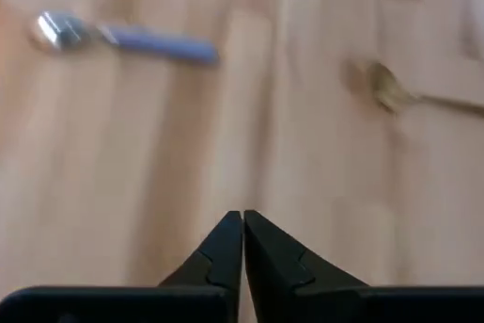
Prompt: Please state the horizontal and vertical adjustment that aligns the gripper's axis with the purple-handled spoon @ column 126, row 40. [inches]
Response: 3.5 inches to the left and 2.9 inches up, then it's aligned.

Prompt: Where is the gold spoon @ column 387, row 89 left-right relative to the gripper fingers, and how far? [inches]
Response: For the gold spoon @ column 387, row 89: 5.1 inches to the right.

Prompt: How far in front of the end effector tip, along its axis, is the gold spoon @ column 387, row 89? [inches]
Response: About 6.4 inches, forward only.

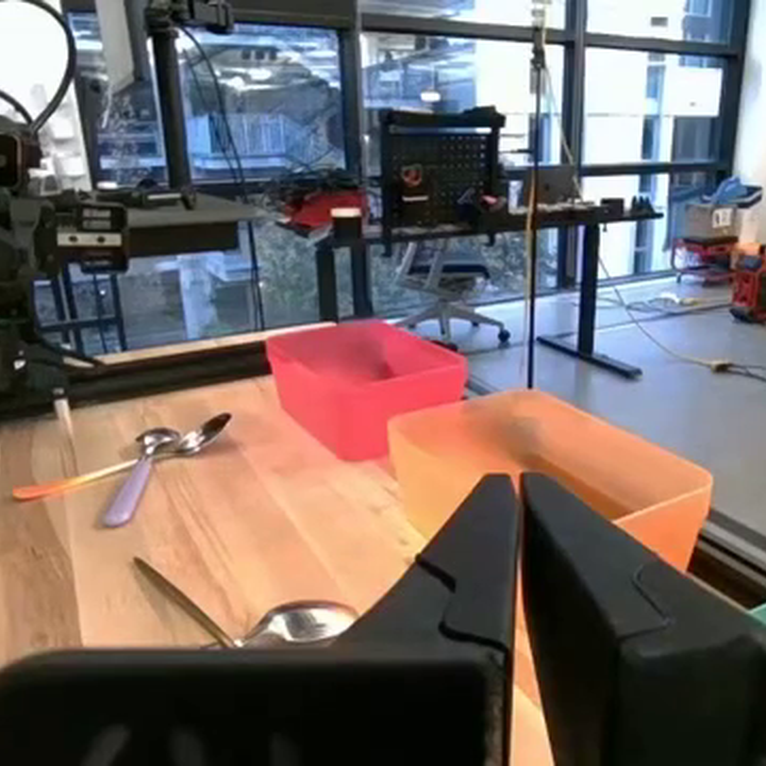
Prompt: Please state the horizontal and vertical adjustment that aligns the gripper's axis with the spoon @ column 290, row 624. [inches]
Response: 3.8 inches to the left and 7.6 inches down, then it's aligned.

Prompt: How far in front of the end effector tip, along its axis, is the spoon @ column 290, row 624? [inches]
Response: About 8.0 inches, forward only.

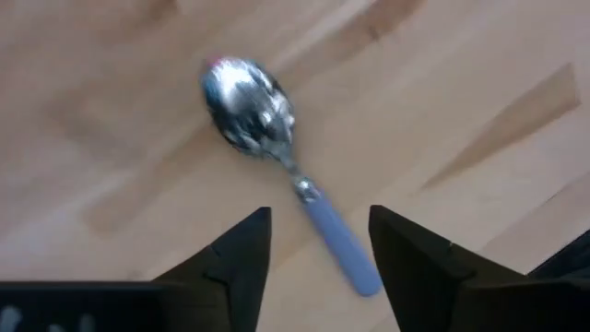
Prompt: Please state the horizontal and vertical adjustment that aligns the gripper's axis with the purple-blue handle. [inches]
Response: 0.7 inches to the right and 1.8 inches down, then it's aligned.

Prompt: How far in front of the end effector tip, along its axis, is the purple-blue handle? [inches]
Response: About 2.2 inches, forward only.

